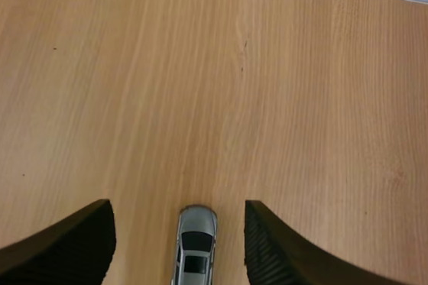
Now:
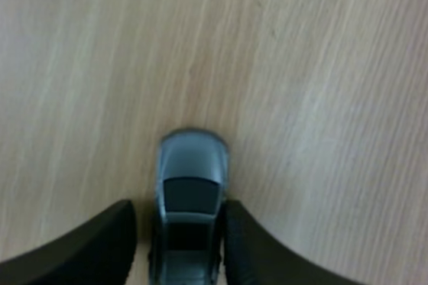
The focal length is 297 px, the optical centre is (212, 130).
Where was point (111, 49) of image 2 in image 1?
[140, 164]
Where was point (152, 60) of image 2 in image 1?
[162, 169]
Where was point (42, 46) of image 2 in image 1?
[103, 166]
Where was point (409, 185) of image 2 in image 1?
[318, 227]
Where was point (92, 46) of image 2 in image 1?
[130, 164]
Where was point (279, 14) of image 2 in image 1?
[228, 138]
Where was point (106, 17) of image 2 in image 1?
[137, 148]
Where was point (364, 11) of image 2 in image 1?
[273, 133]
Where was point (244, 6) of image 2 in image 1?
[209, 136]
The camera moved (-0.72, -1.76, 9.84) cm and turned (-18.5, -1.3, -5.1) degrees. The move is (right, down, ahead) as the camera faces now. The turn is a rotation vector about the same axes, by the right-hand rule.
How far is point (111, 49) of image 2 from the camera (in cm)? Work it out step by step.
Same point in image 1: (140, 164)
Lens distortion: small
Corrected for the turn = (140, 164) rotated by (18.5, 1.3, 5.1) degrees = (147, 61)
Parallax in x = 147 − 111 = 36 px
Pixels from centre = 147 − 212 = -65 px
Depth = (focal length × move right − pixels from centre × move ahead) / parallax = (297 × (-0.72) − (-65) × 9.84) / 36 = (-213.84 − (-639.6)) / 36 = 425.76 / 36 = 11.8 cm
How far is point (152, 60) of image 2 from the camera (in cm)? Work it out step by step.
Same point in image 1: (162, 169)
Lens distortion: small
Corrected for the turn = (162, 169) rotated by (18.5, 1.3, 5.1) degrees = (169, 68)
Parallax in x = 169 − 152 = 17 px
Pixels from centre = 169 − 212 = -43 px
Depth = (focal length × move right − pixels from centre × move ahead) / parallax = (297 × (-0.72) − (-43) × 9.84) / 17 = (-213.84 − (-423.12)) / 17 = 209.28 / 17 = 12.3 cm
